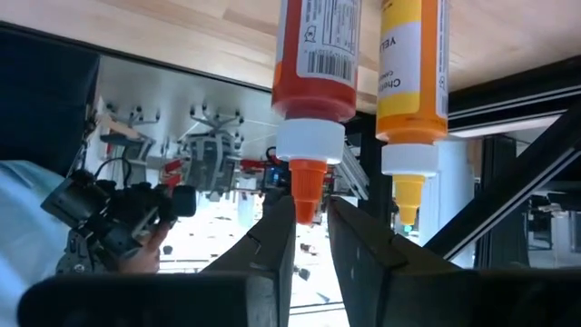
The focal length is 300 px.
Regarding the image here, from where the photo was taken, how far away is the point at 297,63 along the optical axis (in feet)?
0.370

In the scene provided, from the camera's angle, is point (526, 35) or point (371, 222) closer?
point (371, 222)

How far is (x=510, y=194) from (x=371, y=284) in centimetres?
21.8

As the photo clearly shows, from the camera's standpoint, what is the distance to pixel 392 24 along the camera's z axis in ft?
0.495

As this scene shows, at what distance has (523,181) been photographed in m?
0.220

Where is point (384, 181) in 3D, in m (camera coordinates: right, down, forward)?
(0.115, 0.022, 0.358)

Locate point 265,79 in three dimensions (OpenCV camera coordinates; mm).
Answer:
(-23, -82, 293)

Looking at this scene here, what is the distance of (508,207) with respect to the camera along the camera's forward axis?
0.233 meters

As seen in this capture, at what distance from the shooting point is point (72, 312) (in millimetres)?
36

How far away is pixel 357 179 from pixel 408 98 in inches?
8.99

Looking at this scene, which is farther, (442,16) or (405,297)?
(442,16)

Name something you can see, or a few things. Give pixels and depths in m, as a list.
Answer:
- yellow bottle (413, 67): 0.143 m
- orange bottle (314, 63): 0.111 m

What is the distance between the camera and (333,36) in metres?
0.113

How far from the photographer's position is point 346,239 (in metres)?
0.087

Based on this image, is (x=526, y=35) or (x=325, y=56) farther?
(x=526, y=35)

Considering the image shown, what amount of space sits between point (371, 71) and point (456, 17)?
0.284ft

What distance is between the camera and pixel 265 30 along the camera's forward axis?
0.665 ft

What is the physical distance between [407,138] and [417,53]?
42mm
